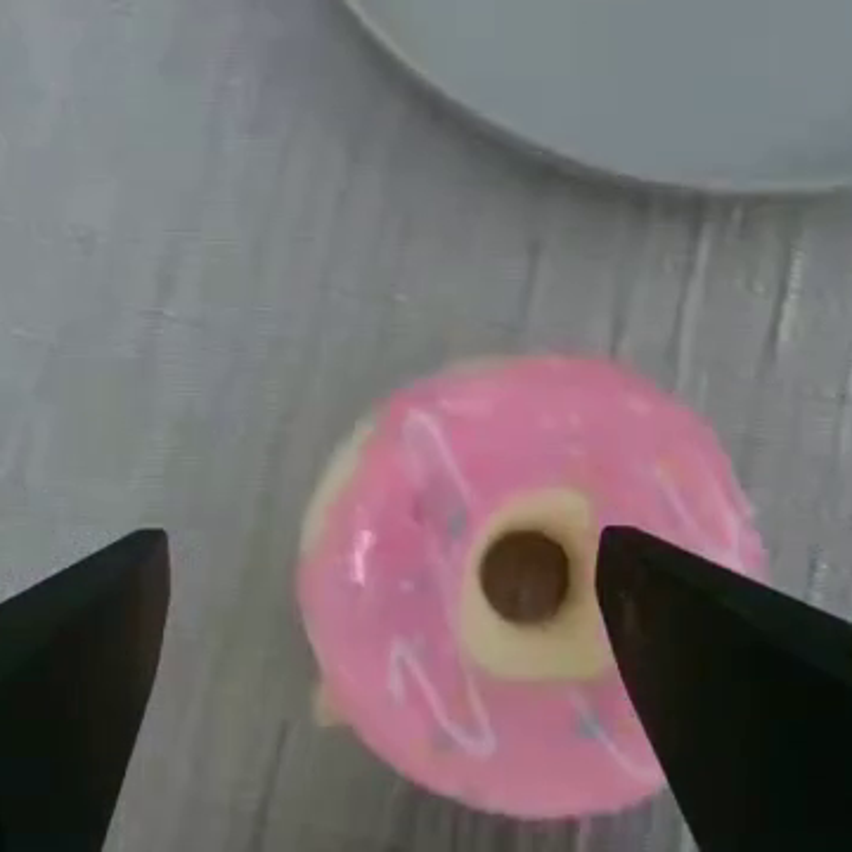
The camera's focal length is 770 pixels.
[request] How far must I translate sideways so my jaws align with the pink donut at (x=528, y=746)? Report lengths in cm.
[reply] right 2.3 centimetres
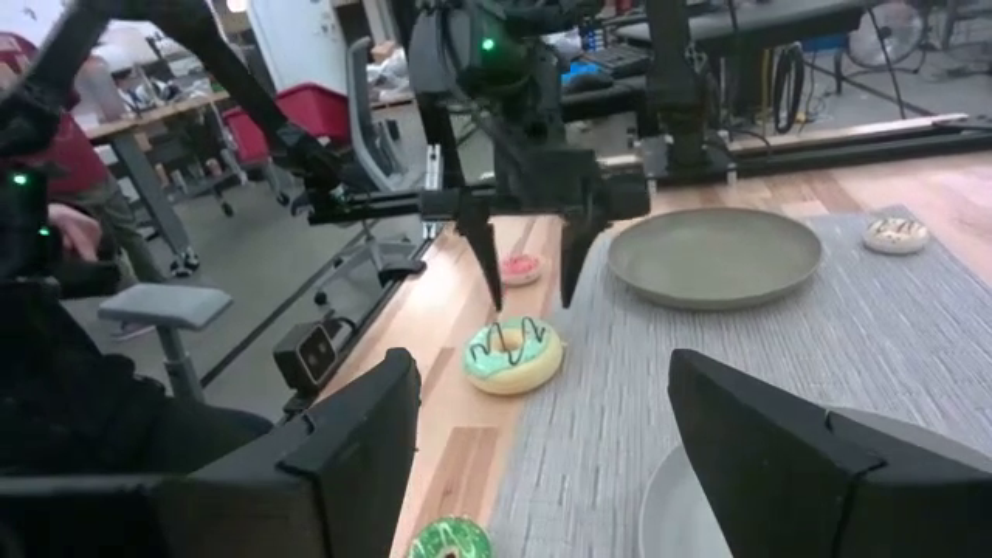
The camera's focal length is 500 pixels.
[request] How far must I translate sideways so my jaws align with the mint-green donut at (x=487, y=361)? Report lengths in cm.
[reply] left 1.9 centimetres
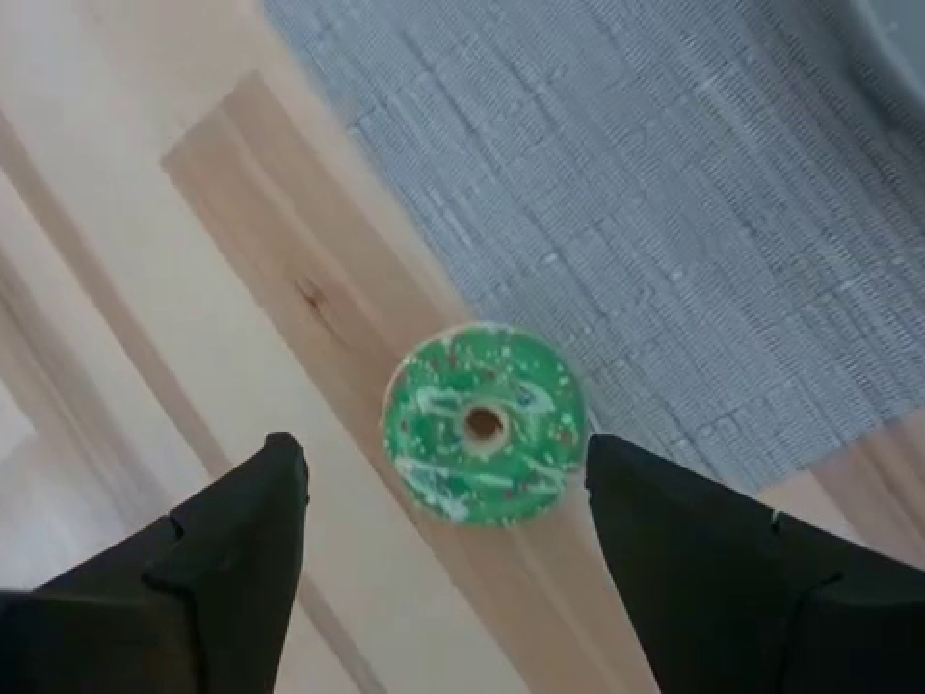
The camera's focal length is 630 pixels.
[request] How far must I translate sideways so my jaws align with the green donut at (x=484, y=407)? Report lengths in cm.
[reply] right 1.1 centimetres
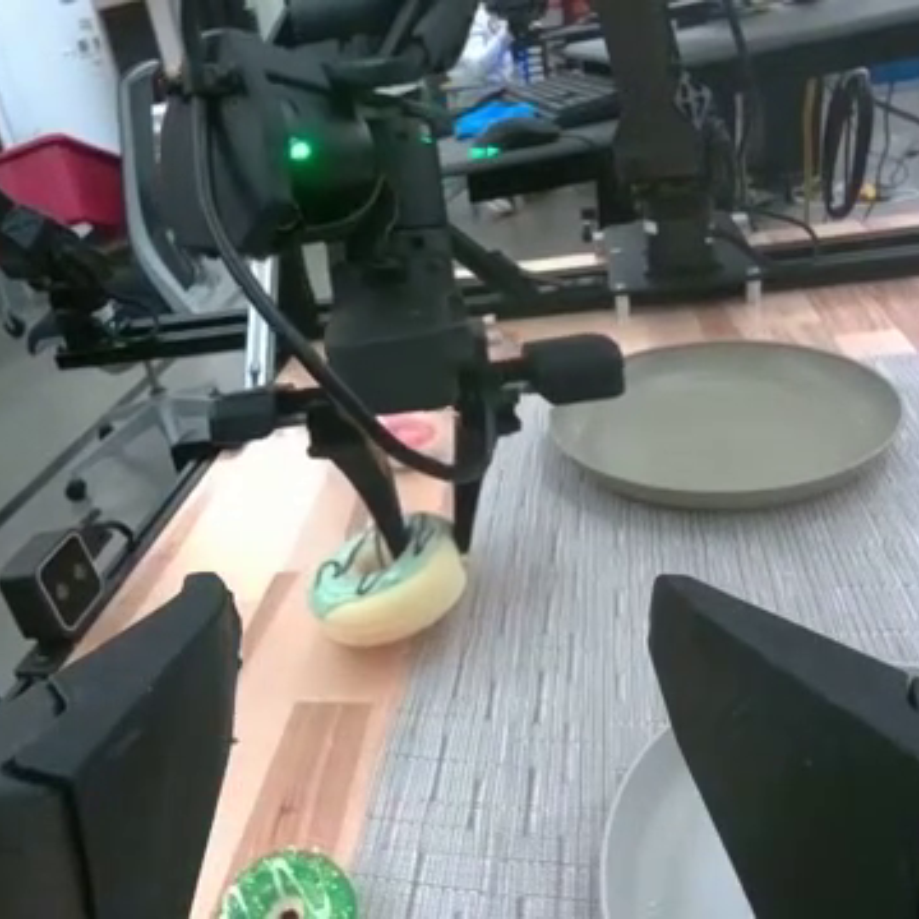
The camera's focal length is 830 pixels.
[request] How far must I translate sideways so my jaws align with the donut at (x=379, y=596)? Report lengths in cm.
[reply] left 0.6 centimetres
